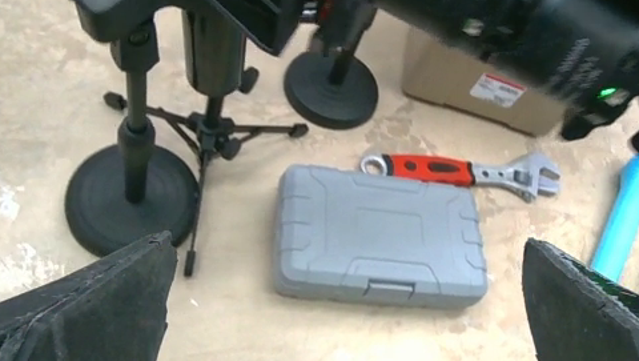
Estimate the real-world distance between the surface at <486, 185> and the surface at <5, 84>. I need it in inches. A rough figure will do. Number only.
20

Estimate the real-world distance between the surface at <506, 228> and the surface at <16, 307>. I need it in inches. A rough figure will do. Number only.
23

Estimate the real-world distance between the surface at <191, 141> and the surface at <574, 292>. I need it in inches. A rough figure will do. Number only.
20

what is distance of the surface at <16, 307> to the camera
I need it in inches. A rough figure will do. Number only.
4

